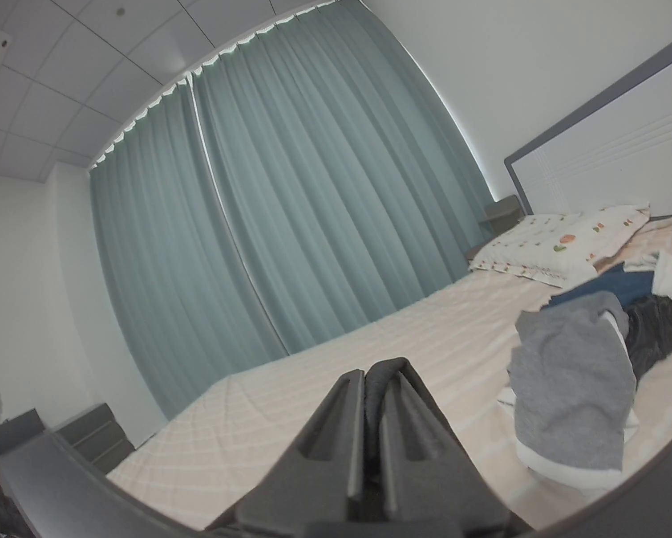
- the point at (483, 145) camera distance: 110.4cm.
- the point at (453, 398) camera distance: 37.1cm.
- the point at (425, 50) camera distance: 104.3cm.
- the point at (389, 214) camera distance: 139.5cm.
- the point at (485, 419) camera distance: 28.3cm.
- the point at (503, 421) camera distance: 25.7cm.
